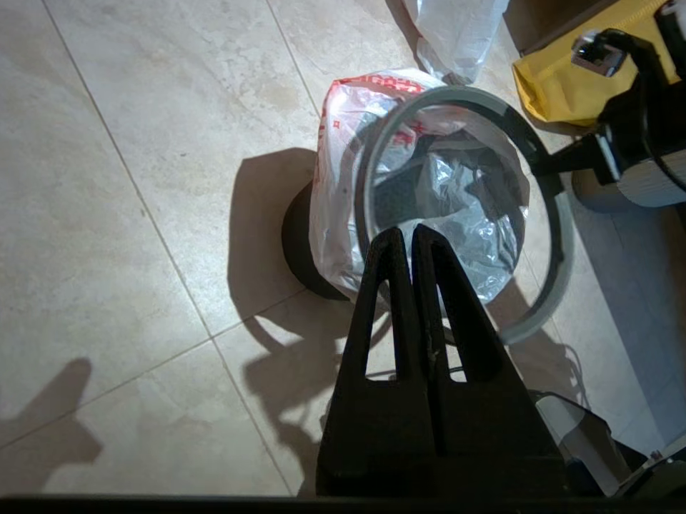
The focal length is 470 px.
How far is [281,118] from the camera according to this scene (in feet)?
2.465

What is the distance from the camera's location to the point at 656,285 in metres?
1.108

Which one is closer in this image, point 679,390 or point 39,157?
point 39,157

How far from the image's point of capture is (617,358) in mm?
1015

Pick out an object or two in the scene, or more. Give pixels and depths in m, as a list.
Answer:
- round black bin (296,246): 0.670 m

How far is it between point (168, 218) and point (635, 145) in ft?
1.865

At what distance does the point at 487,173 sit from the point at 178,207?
425mm

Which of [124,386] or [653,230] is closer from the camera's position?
[124,386]

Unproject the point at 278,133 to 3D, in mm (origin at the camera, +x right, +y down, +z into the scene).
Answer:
(-106, -198, 744)

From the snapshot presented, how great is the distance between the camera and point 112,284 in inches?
24.24

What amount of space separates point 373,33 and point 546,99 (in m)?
0.380

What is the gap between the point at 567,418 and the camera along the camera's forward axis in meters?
0.581

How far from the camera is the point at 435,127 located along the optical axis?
50.8cm

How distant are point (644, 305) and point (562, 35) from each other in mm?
659

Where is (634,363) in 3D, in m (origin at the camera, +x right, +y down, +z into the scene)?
(0.677, 0.249, 1.035)

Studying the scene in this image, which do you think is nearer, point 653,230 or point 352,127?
point 352,127

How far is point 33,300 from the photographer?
57.7 cm

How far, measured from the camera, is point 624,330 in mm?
1038
